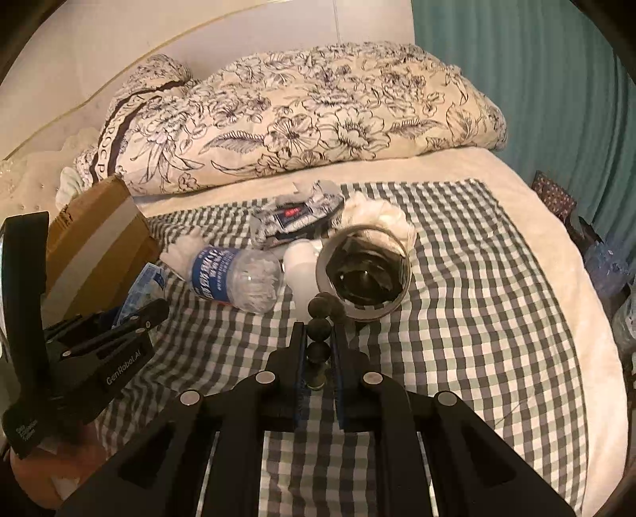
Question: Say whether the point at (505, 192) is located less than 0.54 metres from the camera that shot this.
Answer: yes

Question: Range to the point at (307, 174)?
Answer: around 0.442 metres

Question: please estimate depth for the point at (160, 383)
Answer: around 0.187 metres

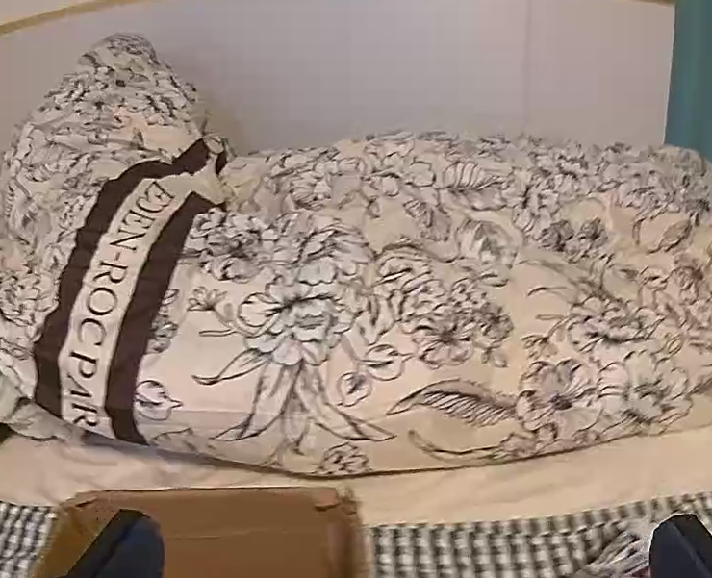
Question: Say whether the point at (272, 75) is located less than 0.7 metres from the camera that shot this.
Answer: no

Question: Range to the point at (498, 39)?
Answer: around 1.158 metres

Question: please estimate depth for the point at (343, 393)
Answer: around 0.592 metres

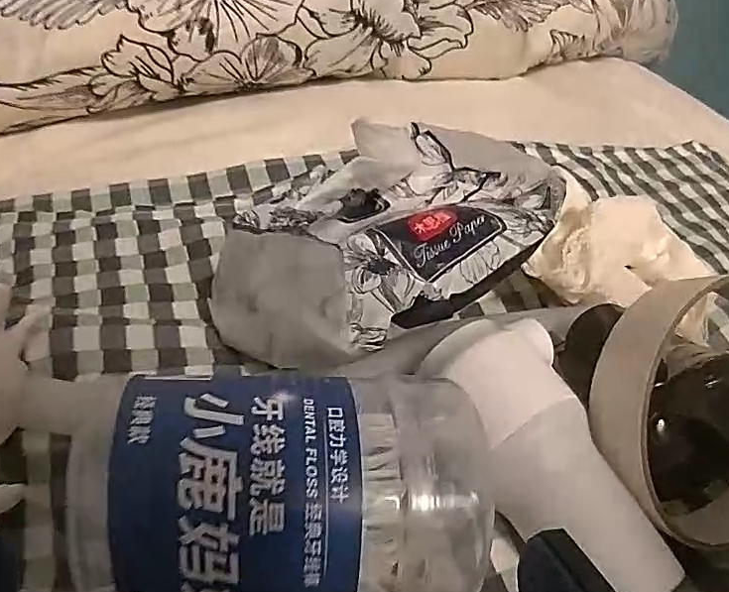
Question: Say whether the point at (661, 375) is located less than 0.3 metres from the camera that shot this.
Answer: yes

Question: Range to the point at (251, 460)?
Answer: around 0.114 metres

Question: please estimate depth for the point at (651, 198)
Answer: around 0.323 metres

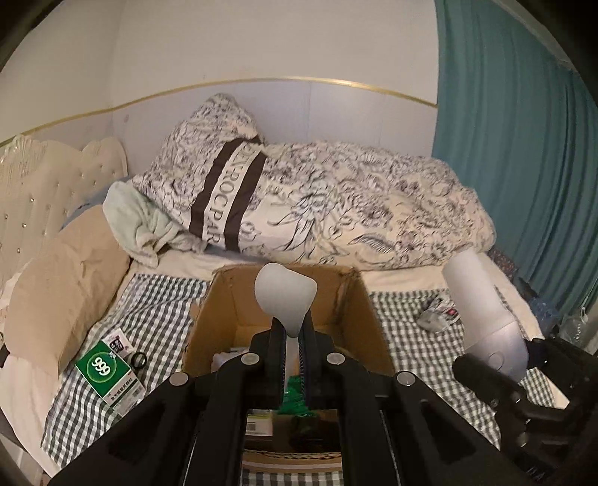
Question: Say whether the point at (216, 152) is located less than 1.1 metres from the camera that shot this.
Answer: yes

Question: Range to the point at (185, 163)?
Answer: around 0.652 metres

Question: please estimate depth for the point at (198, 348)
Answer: around 0.253 metres

